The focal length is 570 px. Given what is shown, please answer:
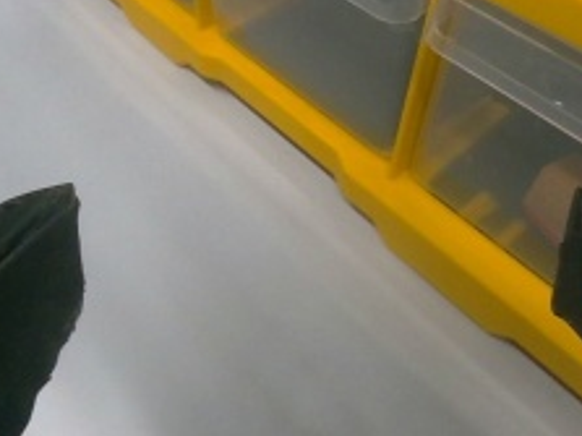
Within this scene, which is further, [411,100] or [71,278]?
[411,100]

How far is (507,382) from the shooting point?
19.4 centimetres

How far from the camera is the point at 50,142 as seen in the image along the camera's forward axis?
0.253 meters

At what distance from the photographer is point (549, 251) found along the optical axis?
6.97 inches

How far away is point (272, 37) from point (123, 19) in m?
0.125

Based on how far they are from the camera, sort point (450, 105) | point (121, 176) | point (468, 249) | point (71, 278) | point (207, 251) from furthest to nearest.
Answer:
point (121, 176) → point (207, 251) → point (468, 249) → point (450, 105) → point (71, 278)

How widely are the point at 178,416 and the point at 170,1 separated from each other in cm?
19.8

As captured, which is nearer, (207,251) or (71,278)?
(71,278)

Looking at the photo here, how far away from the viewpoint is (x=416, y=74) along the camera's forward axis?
172mm

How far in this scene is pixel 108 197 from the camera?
0.235m

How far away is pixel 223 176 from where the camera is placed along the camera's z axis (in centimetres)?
24.4

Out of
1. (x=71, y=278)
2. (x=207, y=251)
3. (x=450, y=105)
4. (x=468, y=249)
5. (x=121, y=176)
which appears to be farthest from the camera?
(x=121, y=176)

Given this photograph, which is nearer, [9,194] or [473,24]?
[473,24]

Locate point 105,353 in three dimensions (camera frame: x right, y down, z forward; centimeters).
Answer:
(-6.4, 4.7, 19.5)

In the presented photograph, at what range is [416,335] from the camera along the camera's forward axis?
20.3cm

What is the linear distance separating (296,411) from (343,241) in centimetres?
6.8

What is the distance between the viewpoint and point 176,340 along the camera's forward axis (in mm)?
199

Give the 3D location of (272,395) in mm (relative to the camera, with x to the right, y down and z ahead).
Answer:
(-6, 58, 189)

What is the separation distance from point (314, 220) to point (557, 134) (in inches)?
4.08

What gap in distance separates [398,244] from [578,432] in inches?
3.20

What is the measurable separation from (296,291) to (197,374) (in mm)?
47

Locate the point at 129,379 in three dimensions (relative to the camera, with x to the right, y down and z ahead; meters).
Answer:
(-0.054, 0.054, 0.190)

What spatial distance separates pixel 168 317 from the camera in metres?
0.204
